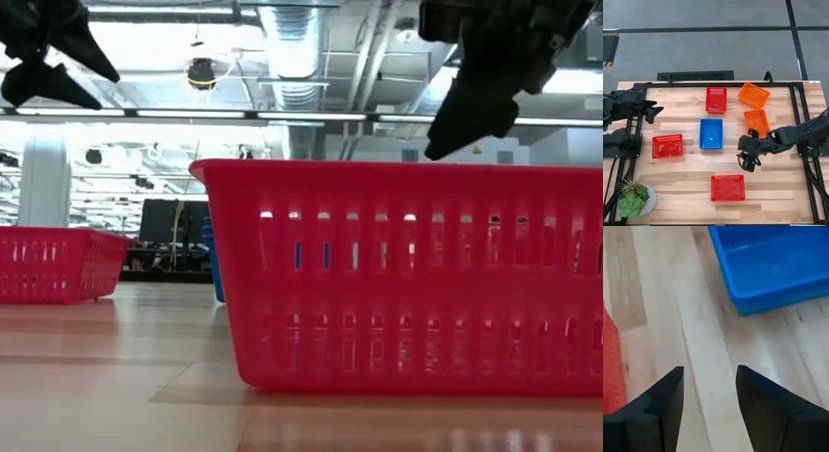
Q1. Are my finger tips less than 20 in off from the blue basket near x=796, y=260?
[A] Yes [B] No
A1. [A] Yes

